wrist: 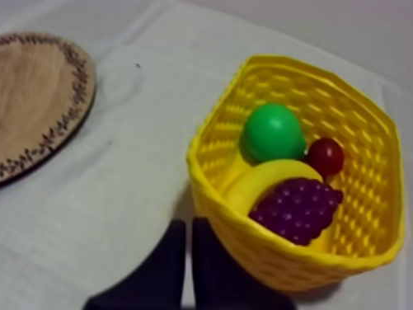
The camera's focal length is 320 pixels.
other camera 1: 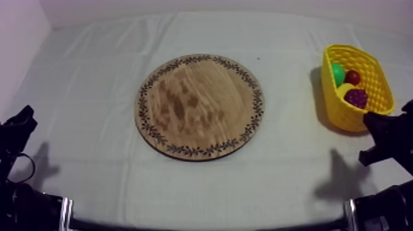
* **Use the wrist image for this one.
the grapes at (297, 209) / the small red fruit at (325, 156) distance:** 9.6 centimeters
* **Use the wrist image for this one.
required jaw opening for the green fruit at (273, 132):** 6.6 centimeters
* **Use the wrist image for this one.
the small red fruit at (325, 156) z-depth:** 34.2 centimeters
